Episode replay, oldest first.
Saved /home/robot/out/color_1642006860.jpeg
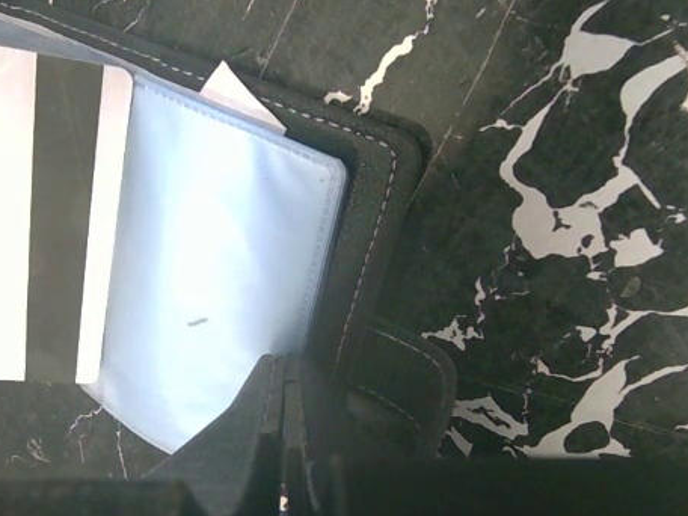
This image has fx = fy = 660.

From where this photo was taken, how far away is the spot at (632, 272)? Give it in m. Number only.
0.118
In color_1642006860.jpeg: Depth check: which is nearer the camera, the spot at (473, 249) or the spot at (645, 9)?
spot at (645, 9)
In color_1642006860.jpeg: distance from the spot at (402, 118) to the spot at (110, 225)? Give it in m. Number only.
0.072
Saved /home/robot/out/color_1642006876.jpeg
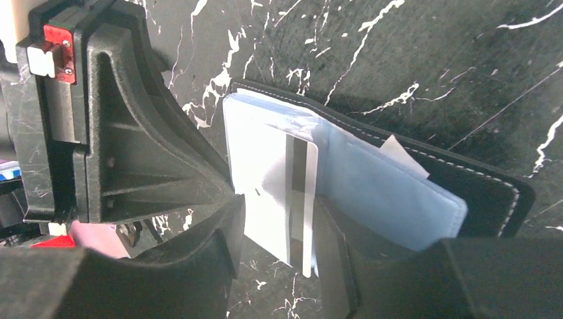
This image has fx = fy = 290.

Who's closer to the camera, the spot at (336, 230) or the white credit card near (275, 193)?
spot at (336, 230)
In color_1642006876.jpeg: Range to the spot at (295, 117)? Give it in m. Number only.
0.140
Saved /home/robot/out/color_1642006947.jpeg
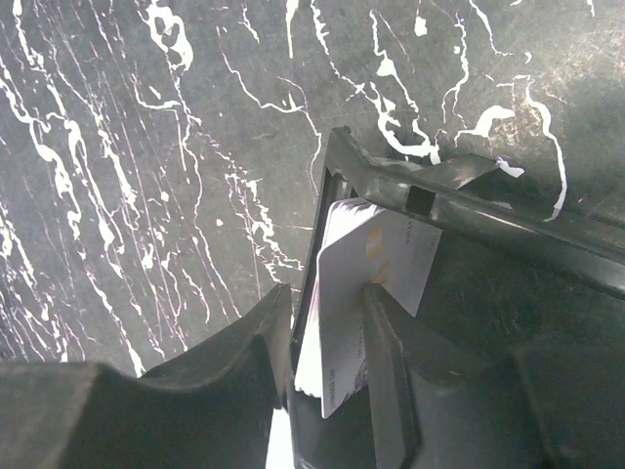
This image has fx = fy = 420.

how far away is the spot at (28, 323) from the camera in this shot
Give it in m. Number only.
0.446
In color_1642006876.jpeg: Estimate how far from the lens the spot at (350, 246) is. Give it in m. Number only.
0.076
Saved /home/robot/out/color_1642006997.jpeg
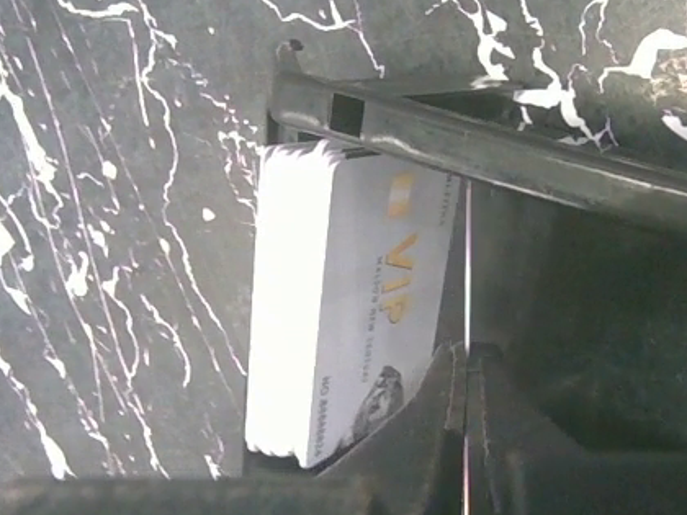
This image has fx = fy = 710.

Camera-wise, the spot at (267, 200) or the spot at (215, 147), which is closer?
spot at (267, 200)
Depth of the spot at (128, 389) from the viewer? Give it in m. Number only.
0.318
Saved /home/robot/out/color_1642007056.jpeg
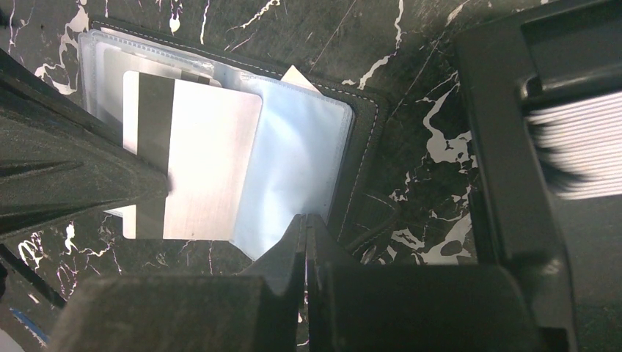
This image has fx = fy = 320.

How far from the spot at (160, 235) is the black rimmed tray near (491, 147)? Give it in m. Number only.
0.152
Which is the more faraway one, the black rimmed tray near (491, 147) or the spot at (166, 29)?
spot at (166, 29)
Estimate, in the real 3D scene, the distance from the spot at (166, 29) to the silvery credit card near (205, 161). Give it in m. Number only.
0.067
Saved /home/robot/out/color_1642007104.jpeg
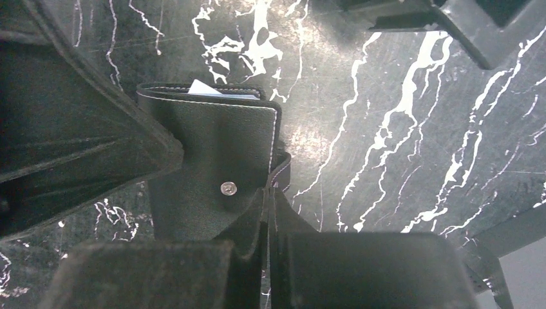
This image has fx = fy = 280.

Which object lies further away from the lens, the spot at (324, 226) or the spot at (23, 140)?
spot at (324, 226)
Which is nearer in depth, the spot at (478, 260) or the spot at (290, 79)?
spot at (290, 79)
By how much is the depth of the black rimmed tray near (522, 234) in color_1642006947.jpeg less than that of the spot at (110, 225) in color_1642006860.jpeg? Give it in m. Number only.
0.048
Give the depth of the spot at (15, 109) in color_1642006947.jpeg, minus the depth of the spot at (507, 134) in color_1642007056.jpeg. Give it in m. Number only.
0.292
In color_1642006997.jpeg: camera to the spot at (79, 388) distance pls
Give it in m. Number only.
0.336
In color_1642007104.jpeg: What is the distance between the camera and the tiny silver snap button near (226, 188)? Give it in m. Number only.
0.159
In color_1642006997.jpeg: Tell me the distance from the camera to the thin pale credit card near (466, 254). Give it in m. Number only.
0.211
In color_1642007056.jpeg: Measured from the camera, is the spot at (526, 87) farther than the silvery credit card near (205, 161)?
No.
